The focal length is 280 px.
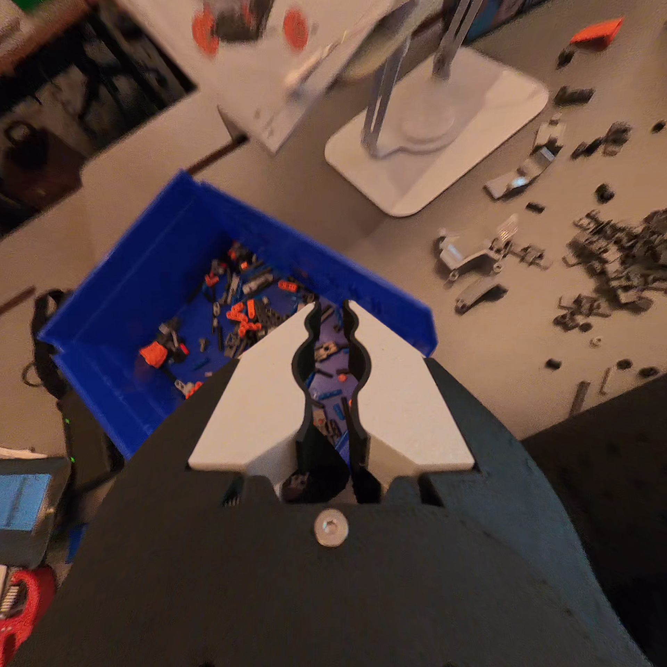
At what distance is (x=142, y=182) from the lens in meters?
0.45

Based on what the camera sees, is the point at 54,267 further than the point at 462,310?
Yes

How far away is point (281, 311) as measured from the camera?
322mm

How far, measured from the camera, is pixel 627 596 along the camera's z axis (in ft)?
0.62

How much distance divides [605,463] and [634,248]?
0.598ft

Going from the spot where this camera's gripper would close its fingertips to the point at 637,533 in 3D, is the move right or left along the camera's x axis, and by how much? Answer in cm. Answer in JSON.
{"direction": "right", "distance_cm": 20.7}

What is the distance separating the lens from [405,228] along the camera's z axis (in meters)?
0.32

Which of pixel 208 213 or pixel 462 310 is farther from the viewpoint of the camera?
pixel 208 213

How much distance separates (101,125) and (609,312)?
9.107ft

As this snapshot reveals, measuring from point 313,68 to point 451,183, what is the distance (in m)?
0.21

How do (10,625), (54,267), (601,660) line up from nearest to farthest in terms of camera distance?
(601,660) < (10,625) < (54,267)

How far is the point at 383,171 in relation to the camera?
34.0 centimetres

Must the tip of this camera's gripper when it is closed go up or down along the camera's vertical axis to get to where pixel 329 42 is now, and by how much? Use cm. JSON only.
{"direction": "up", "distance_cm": 15.2}

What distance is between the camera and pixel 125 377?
0.28 m

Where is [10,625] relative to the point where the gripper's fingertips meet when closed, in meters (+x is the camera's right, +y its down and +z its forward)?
(-0.352, 0.333, 0.153)

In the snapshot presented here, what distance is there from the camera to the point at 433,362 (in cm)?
9.3

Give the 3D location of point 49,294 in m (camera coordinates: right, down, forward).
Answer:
(-0.439, -0.061, 0.433)

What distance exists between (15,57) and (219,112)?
4.309 ft

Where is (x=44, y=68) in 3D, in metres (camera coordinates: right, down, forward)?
(-1.152, -1.059, 1.118)

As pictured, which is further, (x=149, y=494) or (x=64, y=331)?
(x=64, y=331)

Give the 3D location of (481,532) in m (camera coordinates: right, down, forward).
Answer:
(0.026, 0.035, 0.049)

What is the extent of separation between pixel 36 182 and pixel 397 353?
2.27 metres

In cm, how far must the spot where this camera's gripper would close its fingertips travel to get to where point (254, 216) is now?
14.7

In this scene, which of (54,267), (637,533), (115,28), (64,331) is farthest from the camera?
(115,28)

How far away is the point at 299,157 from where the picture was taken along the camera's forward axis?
383 millimetres

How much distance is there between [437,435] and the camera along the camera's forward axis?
0.07m

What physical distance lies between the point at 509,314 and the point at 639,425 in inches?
4.69
